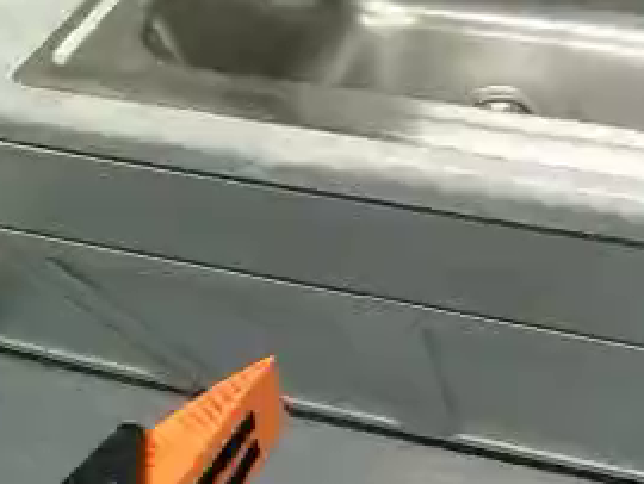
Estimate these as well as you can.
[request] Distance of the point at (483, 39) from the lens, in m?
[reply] 0.73
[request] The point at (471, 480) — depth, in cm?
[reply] 106
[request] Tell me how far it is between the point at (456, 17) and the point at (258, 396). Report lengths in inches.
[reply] 27
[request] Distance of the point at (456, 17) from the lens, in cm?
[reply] 75
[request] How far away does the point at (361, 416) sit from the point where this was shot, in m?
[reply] 1.04
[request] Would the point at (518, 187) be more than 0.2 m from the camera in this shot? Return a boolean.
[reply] true
